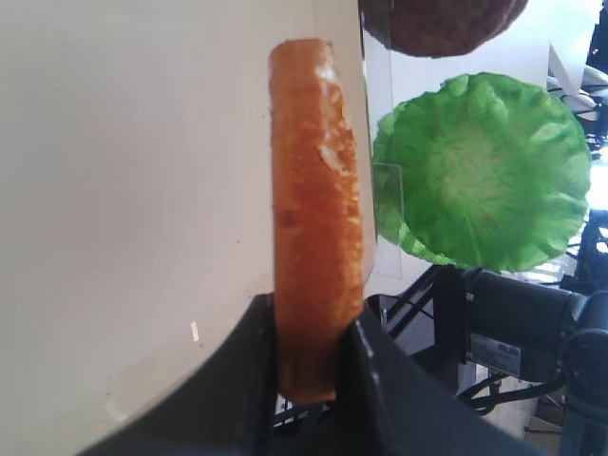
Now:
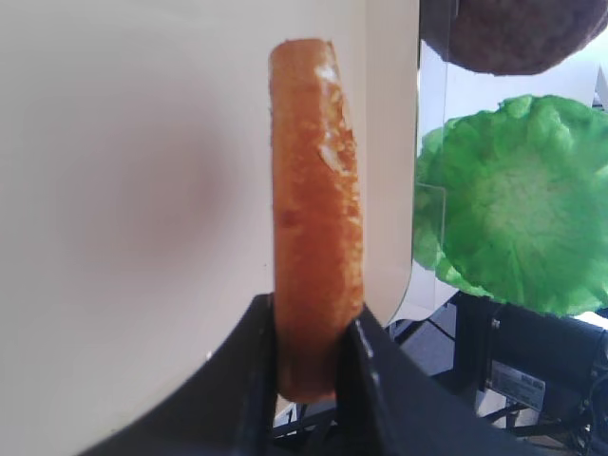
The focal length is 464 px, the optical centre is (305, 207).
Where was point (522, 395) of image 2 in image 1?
[501, 363]
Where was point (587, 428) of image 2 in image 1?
[564, 387]
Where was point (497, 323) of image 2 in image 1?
[471, 296]
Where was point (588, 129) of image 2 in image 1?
[519, 100]
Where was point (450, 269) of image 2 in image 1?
[415, 242]
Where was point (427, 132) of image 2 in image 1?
[381, 116]
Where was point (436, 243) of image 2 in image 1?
[399, 218]
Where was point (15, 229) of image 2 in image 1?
[8, 212]
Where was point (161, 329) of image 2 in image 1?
[147, 302]
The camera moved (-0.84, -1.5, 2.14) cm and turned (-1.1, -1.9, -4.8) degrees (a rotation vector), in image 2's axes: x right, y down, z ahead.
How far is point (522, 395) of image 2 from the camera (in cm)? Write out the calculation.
Same point in image 1: (501, 363)
Lens distortion: small
Without the rotation = (501, 363) rotated by (1.1, 1.9, 4.8) degrees = (504, 372)
Parallax in y = 372 - 395 = -23 px
Pixels from centre = 372 - 207 = 165 px
Depth = (focal length × move down - pixels from centre × move ahead) / parallax = (464 × (-1.5) - 165 × 2.14) / (-23) = (-696 - 353.1) / (-23) = -1049.1 / (-23) = 45.6 cm
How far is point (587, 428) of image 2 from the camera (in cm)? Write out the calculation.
Same point in image 1: (564, 387)
Lens distortion: small
Without the rotation = (564, 387) rotated by (1.1, 1.9, 4.8) degrees = (567, 402)
Parallax in y = 402 - 428 = -26 px
Pixels from centre = 402 - 207 = 195 px
Depth = (focal length × move down - pixels from centre × move ahead) / parallax = (464 × (-1.5) - 195 × 2.14) / (-26) = (-696 - 417.3) / (-26) = -1113.3 / (-26) = 42.8 cm
